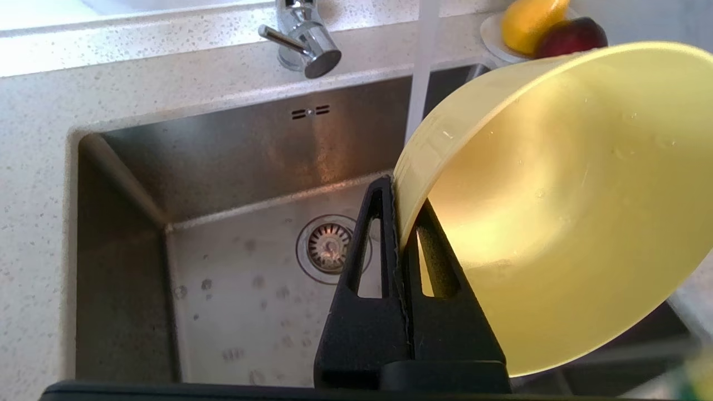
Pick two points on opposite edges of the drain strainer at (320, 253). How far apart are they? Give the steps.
Real size ≈ 10.0 cm
Endpoints: (313, 278), (331, 215)
Size in pixels = √((331 − 313)² + (278 − 215)²) = 66 px
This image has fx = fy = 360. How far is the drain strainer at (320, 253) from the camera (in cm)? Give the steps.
Distance from the camera = focal length × real size / size in pixels = 360 × 10.0 / 66 = 54.5 cm
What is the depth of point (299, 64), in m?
0.411
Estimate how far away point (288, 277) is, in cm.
51.3
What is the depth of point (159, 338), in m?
0.413
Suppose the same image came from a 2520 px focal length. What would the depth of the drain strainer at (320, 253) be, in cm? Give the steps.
Distance from the camera = focal length × real size / size in pixels = 2520 × 10.0 / 66 = 381.8 cm
